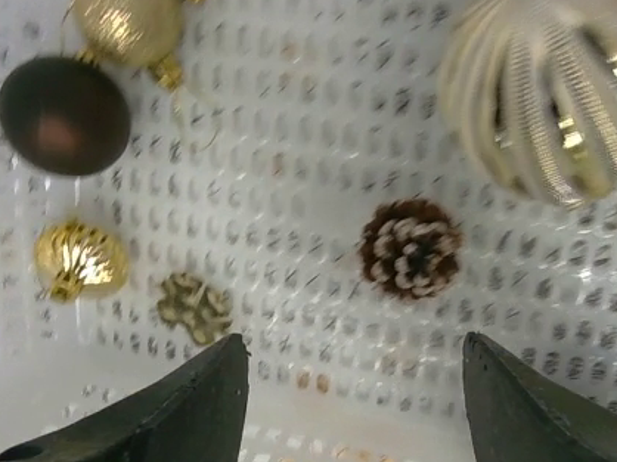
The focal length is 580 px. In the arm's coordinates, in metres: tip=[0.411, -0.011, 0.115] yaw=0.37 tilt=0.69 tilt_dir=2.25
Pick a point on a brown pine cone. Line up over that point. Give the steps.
Brown pine cone: pixel (409, 244)
Spot straight below the gripper: (400, 287)
Offset right in the image ~ 0.003 m
Offset up in the image ~ 0.016 m
Image right, in the arm's axes = (cos(yaw), sin(yaw)) = (cos(0.37), sin(0.37)) = (0.932, 0.362)
Image up, in the arm's axes = (-sin(yaw), cos(yaw)) = (-0.362, 0.932)
Move = offset right * image right + offset up * image up = 0.003 * (0.932, 0.362) + 0.016 * (-0.362, 0.932) = (-0.003, 0.016) m
New position = tip + move = (0.411, -0.011) + (-0.003, 0.016) = (0.408, 0.005) m
Distance to move = sqrt((-0.003)**2 + 0.016**2) = 0.016 m
Already lined up (within 0.02 m)? 0.016 < 0.02, so yes
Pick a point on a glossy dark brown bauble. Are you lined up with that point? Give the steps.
Glossy dark brown bauble: pixel (62, 108)
Spot straight below the gripper: (400, 287)
Offset right in the image ~ -0.121 m
Offset up in the image ~ 0.067 m
Image right, in the arm's axes = (cos(yaw), sin(yaw)) = (cos(0.37), sin(0.37)) = (0.932, 0.362)
Image up, in the arm's axes = (-sin(yaw), cos(yaw)) = (-0.362, 0.932)
Move = offset right * image right + offset up * image up = -0.121 * (0.932, 0.362) + 0.067 * (-0.362, 0.932) = (-0.137, 0.019) m
New position = tip + move = (0.411, -0.011) + (-0.137, 0.019) = (0.274, 0.008) m
Distance to move = sqrt((-0.137)**2 + 0.019**2) = 0.138 m
Lined up (within 0.02 m)? 0.138 >= 0.02, so no
